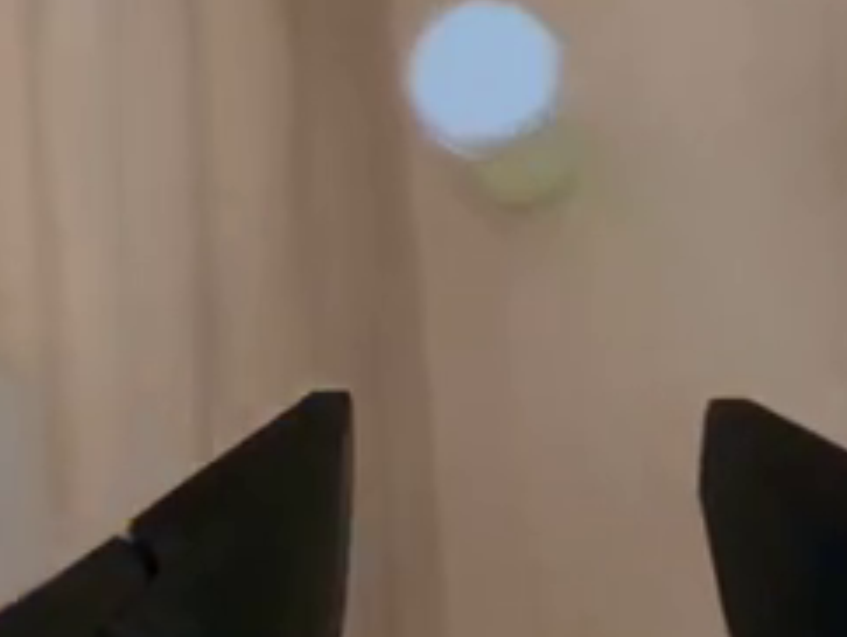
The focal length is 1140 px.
[INFO] the white cap at column 488, row 54 - width: 27 mm
[INFO] camera range to the white cap at column 488, row 54: 201 mm
